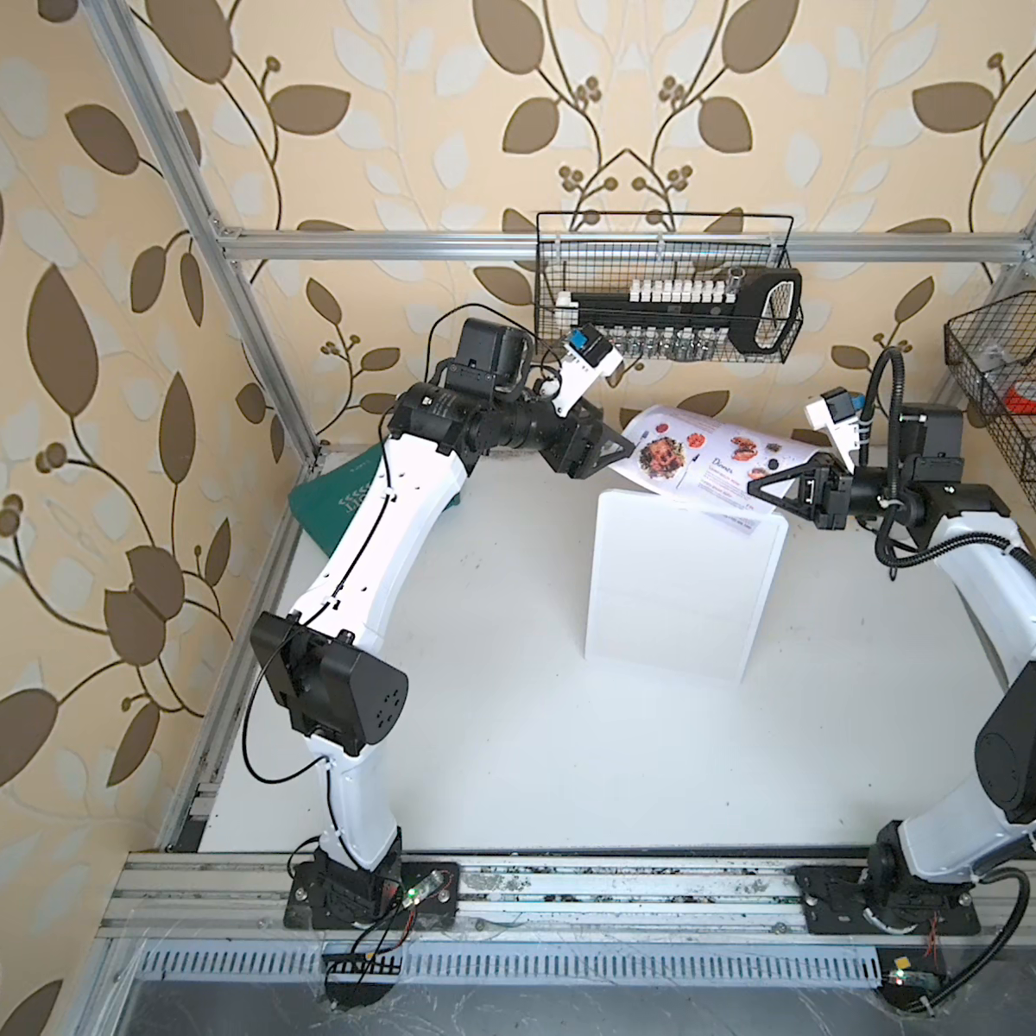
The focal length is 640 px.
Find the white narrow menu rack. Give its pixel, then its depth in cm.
(651, 563), 78.1 cm
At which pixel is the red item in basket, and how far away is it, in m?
(1022, 396), 0.820 m
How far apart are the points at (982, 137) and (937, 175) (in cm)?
6.2
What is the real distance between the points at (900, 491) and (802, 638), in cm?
39.1
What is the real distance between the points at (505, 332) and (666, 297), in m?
0.321
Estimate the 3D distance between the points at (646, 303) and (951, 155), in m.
0.459
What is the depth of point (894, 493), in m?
0.640
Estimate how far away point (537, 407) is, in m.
0.657
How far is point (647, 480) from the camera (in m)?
0.769
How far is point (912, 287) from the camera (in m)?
1.002
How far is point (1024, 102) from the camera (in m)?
0.804
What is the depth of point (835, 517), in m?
0.687
